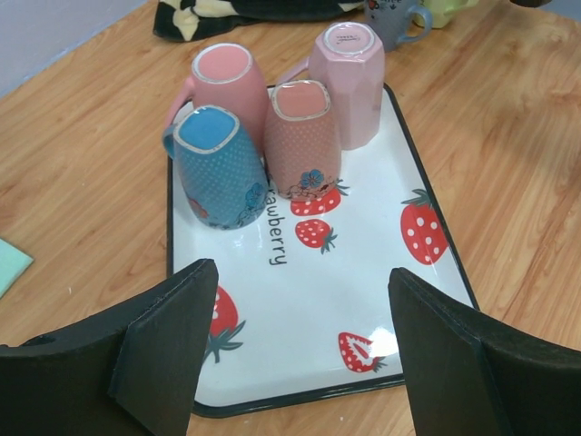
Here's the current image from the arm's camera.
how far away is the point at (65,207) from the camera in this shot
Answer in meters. 0.426 meters
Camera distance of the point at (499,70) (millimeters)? 497 millimeters
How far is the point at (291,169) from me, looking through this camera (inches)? 14.5 inches
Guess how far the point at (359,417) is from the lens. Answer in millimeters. 308 millimeters
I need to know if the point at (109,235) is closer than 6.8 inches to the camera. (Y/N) N
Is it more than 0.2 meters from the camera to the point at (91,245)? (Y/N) Y
